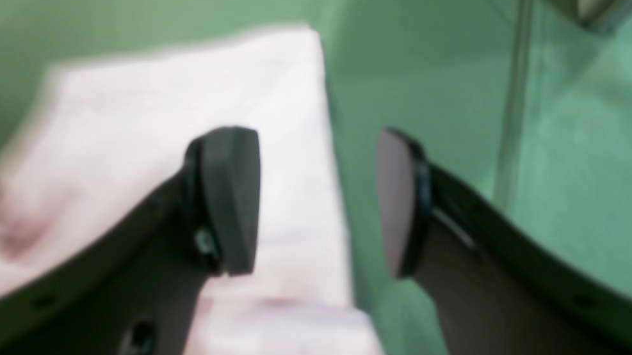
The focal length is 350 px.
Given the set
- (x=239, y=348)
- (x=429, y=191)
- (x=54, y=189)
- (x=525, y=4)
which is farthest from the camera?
(x=525, y=4)

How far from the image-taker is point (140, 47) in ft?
0.856

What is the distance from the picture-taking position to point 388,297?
188mm

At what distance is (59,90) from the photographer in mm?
250

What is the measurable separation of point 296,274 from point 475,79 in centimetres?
17.5

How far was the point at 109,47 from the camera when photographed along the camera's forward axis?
0.860 ft

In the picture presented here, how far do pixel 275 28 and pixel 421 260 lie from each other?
22.3 centimetres

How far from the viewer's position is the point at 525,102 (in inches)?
9.08

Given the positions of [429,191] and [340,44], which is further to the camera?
[340,44]

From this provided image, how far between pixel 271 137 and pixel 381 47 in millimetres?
105

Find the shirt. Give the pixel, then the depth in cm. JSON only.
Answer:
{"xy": [162, 96], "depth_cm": 24.4}

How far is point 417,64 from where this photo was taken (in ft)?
0.804

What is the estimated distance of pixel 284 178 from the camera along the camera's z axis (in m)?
0.216

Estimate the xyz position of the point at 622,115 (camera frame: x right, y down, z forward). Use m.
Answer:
(0.198, -0.040, 0.224)

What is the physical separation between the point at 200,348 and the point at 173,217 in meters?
0.133

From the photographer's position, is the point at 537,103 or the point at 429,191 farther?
the point at 537,103

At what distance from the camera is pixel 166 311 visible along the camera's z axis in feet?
0.249

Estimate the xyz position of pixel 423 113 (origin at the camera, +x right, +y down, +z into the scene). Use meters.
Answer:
(0.071, -0.042, 0.230)
